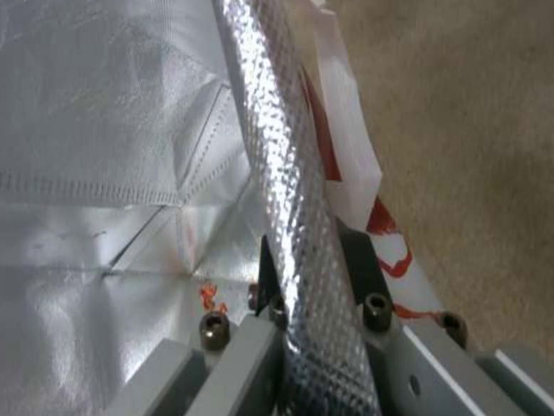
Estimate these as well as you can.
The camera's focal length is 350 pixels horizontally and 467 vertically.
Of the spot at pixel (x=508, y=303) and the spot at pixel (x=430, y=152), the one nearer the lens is the spot at pixel (x=508, y=303).
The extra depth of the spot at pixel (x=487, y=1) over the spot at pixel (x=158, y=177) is 494 mm.
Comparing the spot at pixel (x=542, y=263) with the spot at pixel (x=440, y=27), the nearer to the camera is the spot at pixel (x=542, y=263).
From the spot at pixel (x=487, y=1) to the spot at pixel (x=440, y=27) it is 108 mm.
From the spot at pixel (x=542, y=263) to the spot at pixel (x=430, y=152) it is 224 mm.
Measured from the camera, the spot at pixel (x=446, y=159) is 615 mm away.
